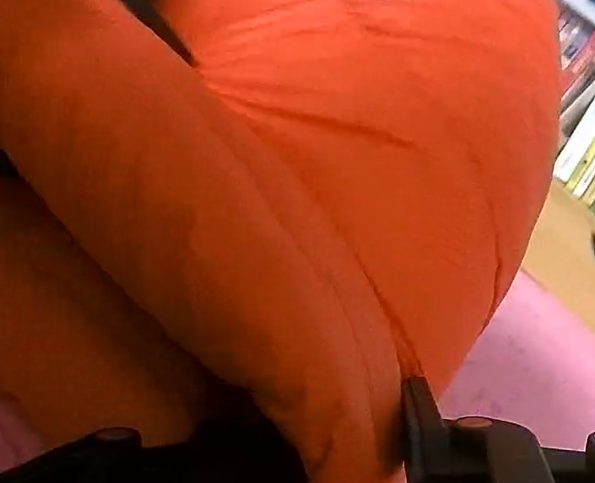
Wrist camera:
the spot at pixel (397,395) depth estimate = 12 centimetres
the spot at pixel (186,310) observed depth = 11 centimetres
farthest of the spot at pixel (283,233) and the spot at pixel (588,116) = the spot at pixel (588,116)
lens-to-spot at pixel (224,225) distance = 11 centimetres
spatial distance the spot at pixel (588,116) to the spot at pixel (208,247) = 56 centimetres
